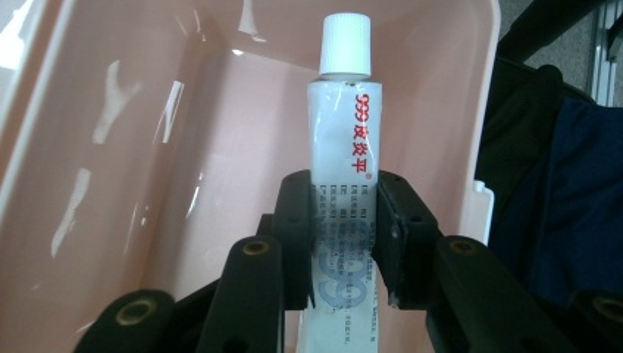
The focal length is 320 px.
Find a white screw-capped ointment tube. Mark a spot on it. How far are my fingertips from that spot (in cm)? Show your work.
Where the fingertips would meet: pixel (338, 197), depth ≈ 11.4 cm
White screw-capped ointment tube: pixel (340, 322), depth ≈ 9.8 cm
Forward = object depth − fingertip depth = 9.8 − 11.4 = -1.6 cm
Right of the fingertips ≈ -0.1 cm
Down from the fingertips ≈ 3.7 cm
Total distance = √(forward² + right² + down²) = √((-1.6)² + (-0.1)² + 3.7²) = 4.0 cm
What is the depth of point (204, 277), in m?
0.225
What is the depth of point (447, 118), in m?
0.148
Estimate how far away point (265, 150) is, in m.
0.238
